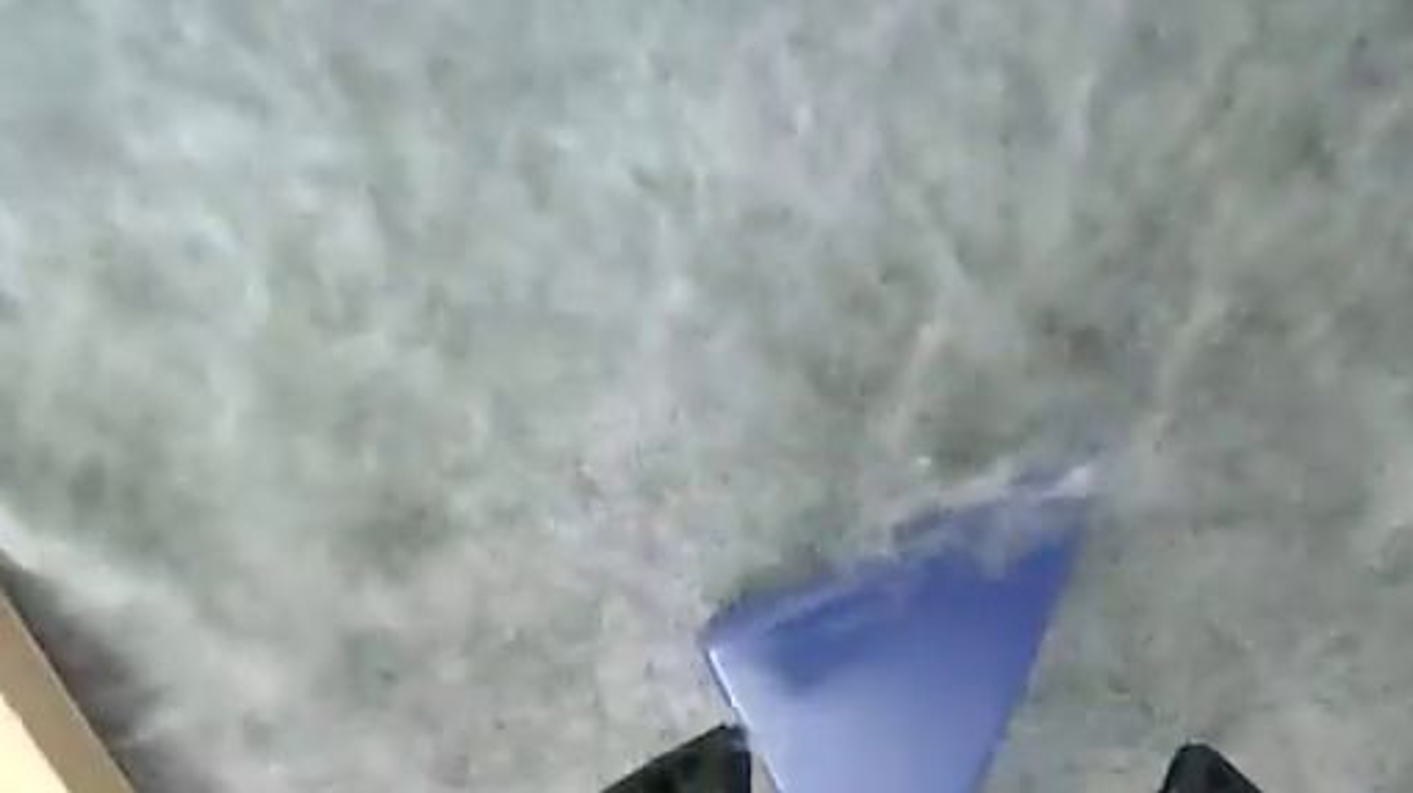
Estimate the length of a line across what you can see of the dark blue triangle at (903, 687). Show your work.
Physical size: about 3.5 cm
Edge pixels: (720, 607), (1004, 732)
Size in pixels = sqrt((1004 - 720)^2 + (732 - 607)^2) = 310 px
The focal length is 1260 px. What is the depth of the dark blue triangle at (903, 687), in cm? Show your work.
Distance = focal length * physical size / size in pixels = 1260 * 3.5 / 310 = 14.2 cm
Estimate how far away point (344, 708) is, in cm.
14.7
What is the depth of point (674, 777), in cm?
11.7
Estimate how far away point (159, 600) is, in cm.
14.4
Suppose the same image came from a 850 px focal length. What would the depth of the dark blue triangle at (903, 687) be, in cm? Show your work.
Distance = focal length * physical size / size in pixels = 850 * 3.5 / 310 = 9.6 cm
